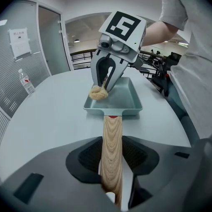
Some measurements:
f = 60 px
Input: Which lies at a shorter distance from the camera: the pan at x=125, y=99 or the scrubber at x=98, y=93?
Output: the scrubber
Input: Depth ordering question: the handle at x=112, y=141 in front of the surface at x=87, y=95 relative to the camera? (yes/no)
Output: yes
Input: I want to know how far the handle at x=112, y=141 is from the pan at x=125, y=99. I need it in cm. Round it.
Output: 17 cm
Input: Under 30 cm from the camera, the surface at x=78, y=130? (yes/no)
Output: yes
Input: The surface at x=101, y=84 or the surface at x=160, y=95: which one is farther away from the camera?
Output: the surface at x=160, y=95
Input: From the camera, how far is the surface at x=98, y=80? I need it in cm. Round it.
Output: 16 cm
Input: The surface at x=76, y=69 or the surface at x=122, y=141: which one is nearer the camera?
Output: the surface at x=122, y=141
